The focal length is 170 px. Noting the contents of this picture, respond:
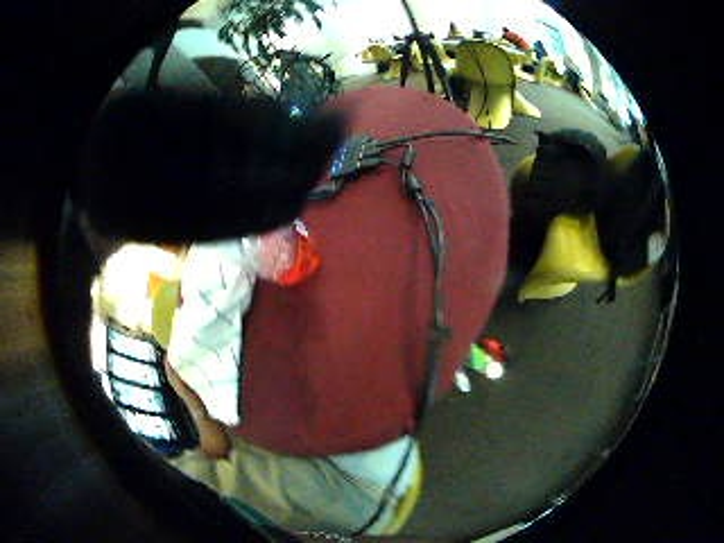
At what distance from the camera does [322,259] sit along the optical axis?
0.187m

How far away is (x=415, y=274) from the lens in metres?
0.147

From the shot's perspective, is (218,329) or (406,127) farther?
(406,127)

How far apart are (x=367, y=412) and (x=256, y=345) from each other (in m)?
0.151

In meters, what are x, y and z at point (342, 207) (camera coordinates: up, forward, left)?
(0.066, 0.207, 0.031)

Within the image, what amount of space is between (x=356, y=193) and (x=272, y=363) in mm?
222

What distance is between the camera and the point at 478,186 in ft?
0.520

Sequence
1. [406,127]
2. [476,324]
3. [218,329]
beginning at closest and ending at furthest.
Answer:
[476,324] → [218,329] → [406,127]

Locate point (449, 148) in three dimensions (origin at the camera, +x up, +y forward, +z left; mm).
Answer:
(148, 190, -106)

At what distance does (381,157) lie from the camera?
215 millimetres

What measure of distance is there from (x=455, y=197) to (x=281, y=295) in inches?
8.67

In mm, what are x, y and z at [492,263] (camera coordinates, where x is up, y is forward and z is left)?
(-2, 130, -106)

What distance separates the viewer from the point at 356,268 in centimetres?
16.9

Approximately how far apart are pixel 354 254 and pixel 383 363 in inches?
4.11

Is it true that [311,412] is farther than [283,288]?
No

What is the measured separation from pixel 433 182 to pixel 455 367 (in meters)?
0.183

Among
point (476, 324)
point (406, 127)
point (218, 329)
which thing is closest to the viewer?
point (476, 324)

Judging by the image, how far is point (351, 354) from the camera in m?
0.137

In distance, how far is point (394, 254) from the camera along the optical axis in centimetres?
16.1

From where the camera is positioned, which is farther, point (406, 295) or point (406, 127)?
point (406, 127)

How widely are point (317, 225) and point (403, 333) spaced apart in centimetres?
15.8

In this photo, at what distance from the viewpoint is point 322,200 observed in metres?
0.225

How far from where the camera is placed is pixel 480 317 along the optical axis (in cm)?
11.9
